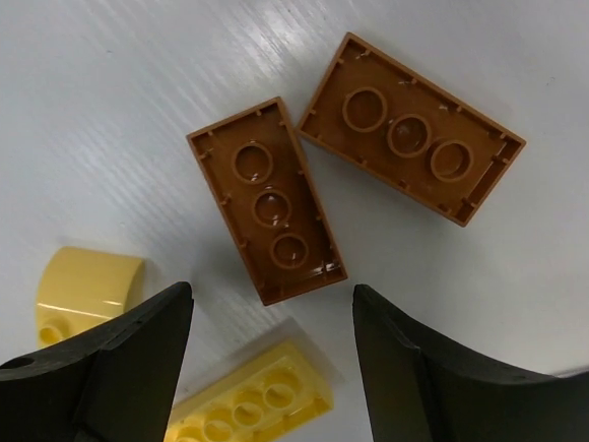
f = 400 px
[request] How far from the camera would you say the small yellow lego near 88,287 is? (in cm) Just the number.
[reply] 13.8
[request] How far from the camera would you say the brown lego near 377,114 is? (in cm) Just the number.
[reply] 12.6
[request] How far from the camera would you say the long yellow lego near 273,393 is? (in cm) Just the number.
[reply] 16.4
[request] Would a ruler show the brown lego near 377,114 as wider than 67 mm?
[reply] No.
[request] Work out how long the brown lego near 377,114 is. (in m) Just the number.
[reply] 0.065
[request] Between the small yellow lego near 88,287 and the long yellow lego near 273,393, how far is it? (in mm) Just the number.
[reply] 83
